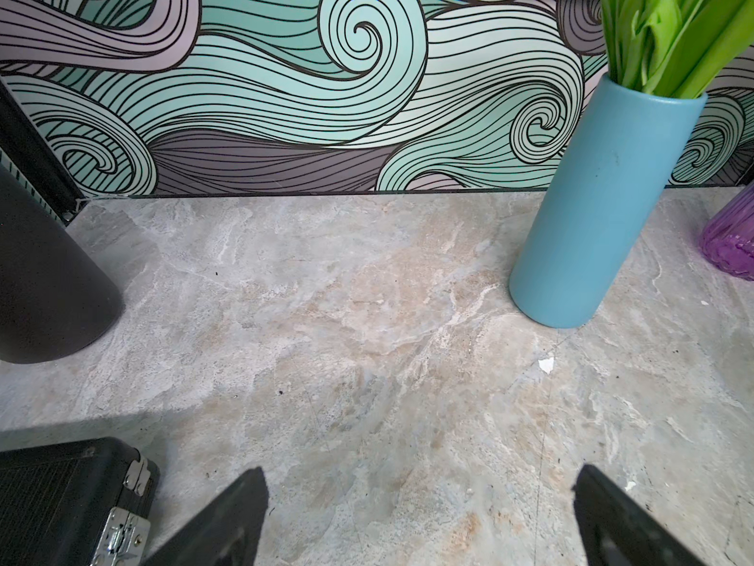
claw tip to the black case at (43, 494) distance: 23 centimetres
